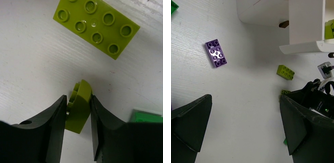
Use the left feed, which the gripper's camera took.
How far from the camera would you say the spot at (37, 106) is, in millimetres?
181 mm
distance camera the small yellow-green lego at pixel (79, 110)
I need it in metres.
0.129 m
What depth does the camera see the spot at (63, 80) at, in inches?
6.1 in
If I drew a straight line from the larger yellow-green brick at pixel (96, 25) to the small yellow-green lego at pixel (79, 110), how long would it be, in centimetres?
7.7 cm
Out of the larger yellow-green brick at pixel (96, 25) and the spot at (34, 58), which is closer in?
the larger yellow-green brick at pixel (96, 25)
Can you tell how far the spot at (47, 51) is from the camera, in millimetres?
144 mm
